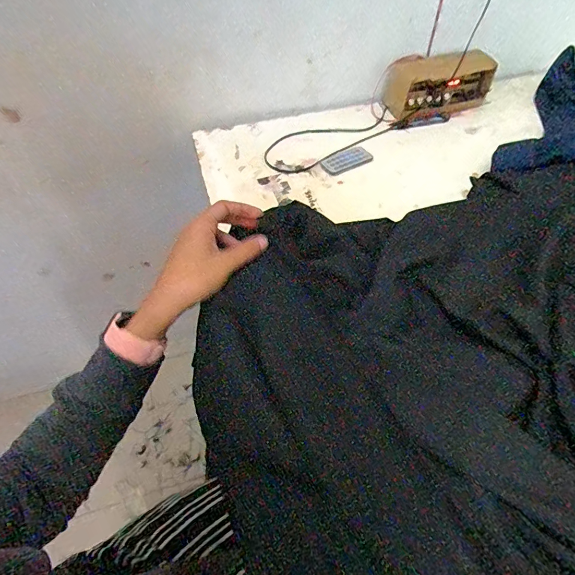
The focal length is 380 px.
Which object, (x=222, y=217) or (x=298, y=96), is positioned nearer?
(x=222, y=217)

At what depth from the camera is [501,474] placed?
1.172 ft

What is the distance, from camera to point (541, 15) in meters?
0.71

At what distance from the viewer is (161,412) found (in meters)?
1.13

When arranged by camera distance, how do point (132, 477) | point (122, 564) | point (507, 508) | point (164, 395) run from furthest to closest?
point (164, 395) > point (132, 477) > point (122, 564) > point (507, 508)

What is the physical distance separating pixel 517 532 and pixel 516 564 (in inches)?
0.93

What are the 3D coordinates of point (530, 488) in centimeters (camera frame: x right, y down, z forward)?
(21.7, 18.0, 34.1)

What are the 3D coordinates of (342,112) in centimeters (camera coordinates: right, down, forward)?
(10.4, -33.2, 72.3)

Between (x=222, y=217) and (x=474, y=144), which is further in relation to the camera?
(x=474, y=144)

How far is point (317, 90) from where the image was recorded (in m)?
0.72

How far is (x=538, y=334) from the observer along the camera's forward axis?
0.38 metres

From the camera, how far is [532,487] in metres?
0.34

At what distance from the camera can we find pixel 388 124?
69.1 cm

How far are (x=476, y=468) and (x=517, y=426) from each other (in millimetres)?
57

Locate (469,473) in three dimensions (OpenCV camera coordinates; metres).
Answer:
(0.177, 0.181, 0.370)

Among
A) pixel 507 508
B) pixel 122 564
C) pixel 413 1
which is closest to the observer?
pixel 507 508

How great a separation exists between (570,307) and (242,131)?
566 millimetres

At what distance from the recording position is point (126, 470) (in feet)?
3.40

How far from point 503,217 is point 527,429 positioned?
9.54 inches

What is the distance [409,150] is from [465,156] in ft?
0.31

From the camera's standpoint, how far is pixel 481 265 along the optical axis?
16.98 inches

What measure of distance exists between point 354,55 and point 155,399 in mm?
1025
